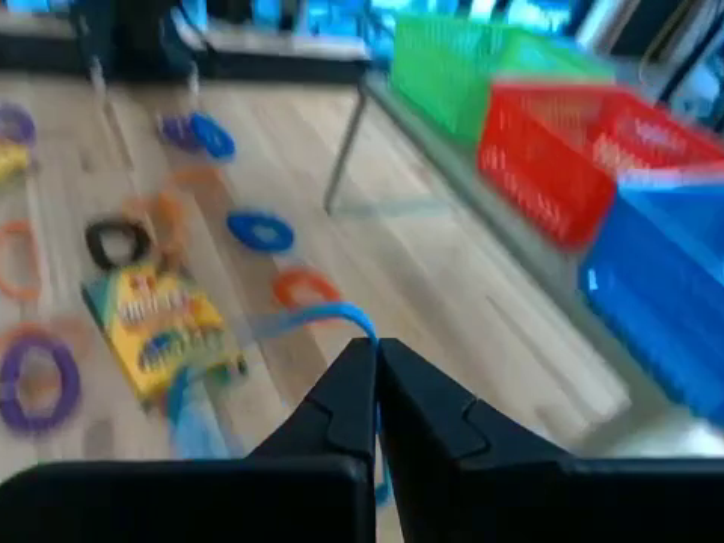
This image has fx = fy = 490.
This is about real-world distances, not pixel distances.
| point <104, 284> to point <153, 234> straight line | 0.073 m |
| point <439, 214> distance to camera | 0.545 m |
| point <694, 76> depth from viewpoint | 3.621 m |
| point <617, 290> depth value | 0.242 m |
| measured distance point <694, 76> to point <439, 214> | 4.094 m |
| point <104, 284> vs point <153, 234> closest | Point <104, 284> |
